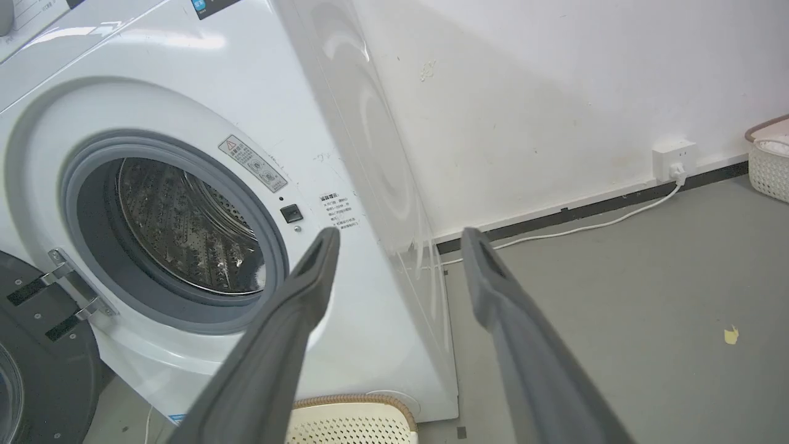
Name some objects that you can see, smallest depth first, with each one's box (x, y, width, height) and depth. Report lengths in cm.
white washing machine: [0, 0, 458, 422]; 35.1 cm
white plastic laundry basket: [286, 395, 132, 49]; 50.9 cm
white power socket: [652, 140, 46, 43]; 76.7 cm
white power cord: [442, 163, 245, 103]; 78.1 cm

